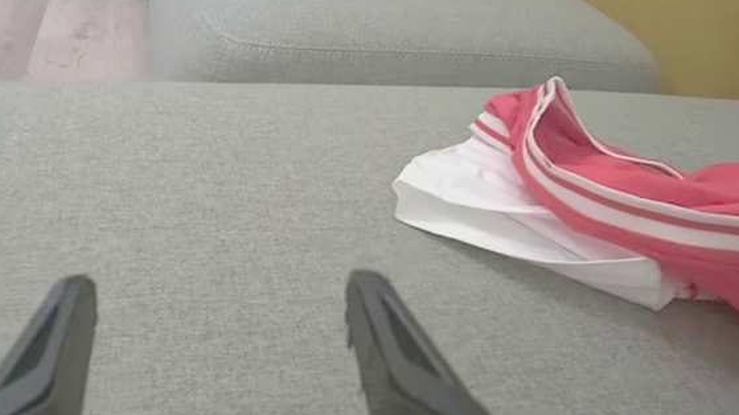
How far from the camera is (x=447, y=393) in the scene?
0.277 ft

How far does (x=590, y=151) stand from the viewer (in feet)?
1.218

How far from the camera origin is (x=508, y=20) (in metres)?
0.795

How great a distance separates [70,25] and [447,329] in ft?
5.066

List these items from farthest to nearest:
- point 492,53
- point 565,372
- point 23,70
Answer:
1. point 23,70
2. point 492,53
3. point 565,372

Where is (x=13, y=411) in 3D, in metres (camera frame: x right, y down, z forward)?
(-0.040, 0.024, 0.066)

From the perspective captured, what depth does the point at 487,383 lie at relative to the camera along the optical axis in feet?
0.836

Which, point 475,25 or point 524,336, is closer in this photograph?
point 524,336

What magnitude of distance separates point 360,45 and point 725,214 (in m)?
0.480

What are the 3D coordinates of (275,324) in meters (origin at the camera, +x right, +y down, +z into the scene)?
(-0.037, 0.046, 0.253)

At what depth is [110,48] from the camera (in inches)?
56.72

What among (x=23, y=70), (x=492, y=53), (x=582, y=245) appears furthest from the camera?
(x=23, y=70)

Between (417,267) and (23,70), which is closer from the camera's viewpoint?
(417,267)

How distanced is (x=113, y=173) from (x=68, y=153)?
3.4cm

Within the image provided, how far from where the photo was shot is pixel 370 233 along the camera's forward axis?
0.315m

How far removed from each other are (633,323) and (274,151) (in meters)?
0.194

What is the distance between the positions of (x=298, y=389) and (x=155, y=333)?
0.058 meters

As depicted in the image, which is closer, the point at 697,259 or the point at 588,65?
the point at 697,259

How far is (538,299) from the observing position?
0.987 ft

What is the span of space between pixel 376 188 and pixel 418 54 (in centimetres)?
40.2

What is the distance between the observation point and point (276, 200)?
1.061 ft

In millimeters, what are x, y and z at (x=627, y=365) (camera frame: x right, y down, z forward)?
(100, 63, 280)

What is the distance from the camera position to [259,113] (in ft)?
1.363
